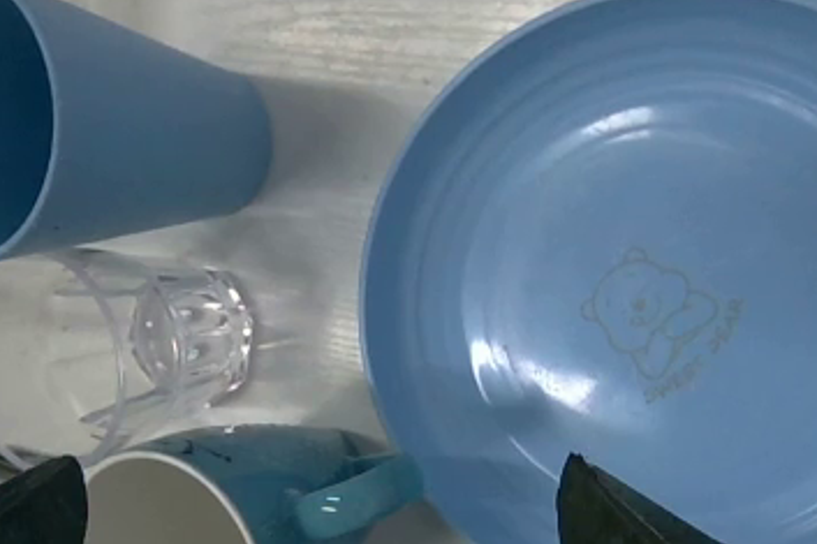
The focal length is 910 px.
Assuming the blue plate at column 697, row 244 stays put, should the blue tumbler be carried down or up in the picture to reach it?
Down

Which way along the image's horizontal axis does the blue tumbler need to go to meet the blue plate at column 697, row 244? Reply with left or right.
Right

